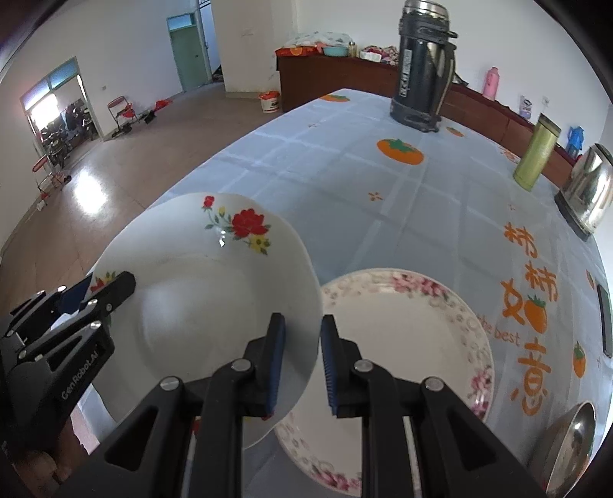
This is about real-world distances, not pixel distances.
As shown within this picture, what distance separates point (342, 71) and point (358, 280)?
94.38 inches

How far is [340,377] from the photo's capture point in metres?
0.071

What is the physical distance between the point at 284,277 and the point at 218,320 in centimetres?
5.1

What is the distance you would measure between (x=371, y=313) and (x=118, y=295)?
0.638 feet

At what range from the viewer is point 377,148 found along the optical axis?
36.0 centimetres

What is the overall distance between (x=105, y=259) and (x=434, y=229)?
33.6 centimetres

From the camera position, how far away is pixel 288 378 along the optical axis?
0.357ft

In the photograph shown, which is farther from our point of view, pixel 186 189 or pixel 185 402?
pixel 186 189

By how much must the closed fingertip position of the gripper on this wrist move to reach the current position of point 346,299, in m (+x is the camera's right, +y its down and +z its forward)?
(0.036, -0.007, 0.055)

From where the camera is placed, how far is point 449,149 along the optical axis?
0.373 meters

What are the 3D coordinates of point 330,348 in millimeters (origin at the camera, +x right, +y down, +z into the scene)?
(12, 34, 89)

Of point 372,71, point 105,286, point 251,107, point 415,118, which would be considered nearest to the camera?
point 105,286

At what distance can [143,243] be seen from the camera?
0.478ft

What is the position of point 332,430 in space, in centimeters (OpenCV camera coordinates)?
(2.4, 12.4, 14.0)

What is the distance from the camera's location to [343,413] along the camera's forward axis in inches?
2.49

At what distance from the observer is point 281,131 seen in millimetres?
408

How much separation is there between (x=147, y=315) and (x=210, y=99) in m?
4.556

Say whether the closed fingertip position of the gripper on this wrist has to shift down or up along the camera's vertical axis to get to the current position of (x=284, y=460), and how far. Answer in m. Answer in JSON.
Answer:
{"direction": "down", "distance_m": 0.113}

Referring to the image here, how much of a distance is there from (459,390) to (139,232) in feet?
0.919

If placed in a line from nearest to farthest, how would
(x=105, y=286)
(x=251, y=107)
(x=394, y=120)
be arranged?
(x=105, y=286) < (x=394, y=120) < (x=251, y=107)

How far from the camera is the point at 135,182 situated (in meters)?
1.861

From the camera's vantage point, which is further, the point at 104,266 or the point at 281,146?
the point at 281,146

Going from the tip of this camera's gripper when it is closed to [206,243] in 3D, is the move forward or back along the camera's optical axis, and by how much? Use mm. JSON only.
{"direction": "forward", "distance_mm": 24}

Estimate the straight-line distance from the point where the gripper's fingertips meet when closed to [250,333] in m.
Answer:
0.031

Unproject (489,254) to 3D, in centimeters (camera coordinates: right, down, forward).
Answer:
(23.9, -1.0, 22.6)

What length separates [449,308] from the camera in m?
0.164
